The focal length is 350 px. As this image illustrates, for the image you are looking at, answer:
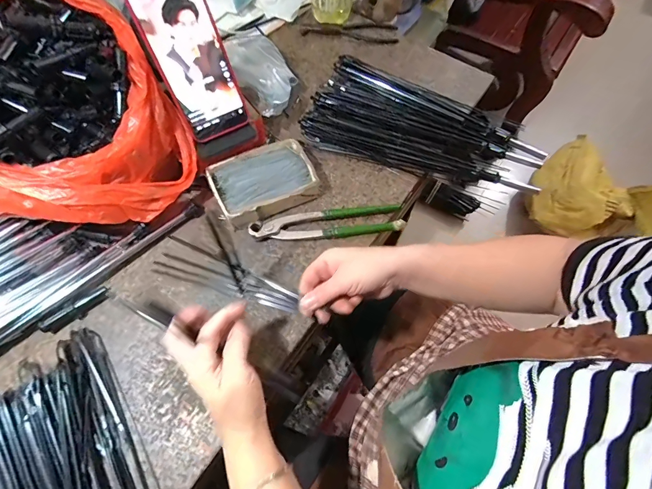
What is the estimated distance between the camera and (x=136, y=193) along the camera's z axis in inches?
15.67

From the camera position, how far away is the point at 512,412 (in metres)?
0.229

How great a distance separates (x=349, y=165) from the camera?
51.0 cm

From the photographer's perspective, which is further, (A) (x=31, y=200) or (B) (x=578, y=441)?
(A) (x=31, y=200)

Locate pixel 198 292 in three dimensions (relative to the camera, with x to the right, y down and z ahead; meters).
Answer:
(-0.153, 0.058, 0.417)

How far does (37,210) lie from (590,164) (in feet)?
5.177

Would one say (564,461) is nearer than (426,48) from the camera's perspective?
Yes

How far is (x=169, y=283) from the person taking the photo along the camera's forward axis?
42.0 centimetres

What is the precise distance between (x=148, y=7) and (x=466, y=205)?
4.088ft

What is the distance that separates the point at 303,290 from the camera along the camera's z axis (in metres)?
0.384

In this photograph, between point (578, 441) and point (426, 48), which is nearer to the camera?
point (578, 441)

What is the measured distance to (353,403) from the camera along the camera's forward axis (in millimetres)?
1055

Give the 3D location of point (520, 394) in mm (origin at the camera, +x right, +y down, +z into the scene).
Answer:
(129, 100, 231)

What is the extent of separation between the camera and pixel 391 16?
736 millimetres

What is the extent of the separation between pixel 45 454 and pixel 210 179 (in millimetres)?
325

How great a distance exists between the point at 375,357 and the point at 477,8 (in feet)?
4.692

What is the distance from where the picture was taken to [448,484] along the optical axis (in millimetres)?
226

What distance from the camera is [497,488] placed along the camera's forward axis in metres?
0.208

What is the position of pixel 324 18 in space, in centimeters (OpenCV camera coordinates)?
(-0.3, -43.7, 67.2)

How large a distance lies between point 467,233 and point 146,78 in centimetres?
130.6

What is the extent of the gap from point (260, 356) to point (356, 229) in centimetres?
19.5

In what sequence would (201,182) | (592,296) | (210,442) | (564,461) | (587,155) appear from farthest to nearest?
1. (587,155)
2. (201,182)
3. (210,442)
4. (592,296)
5. (564,461)

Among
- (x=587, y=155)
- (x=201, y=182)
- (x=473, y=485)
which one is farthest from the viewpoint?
(x=587, y=155)
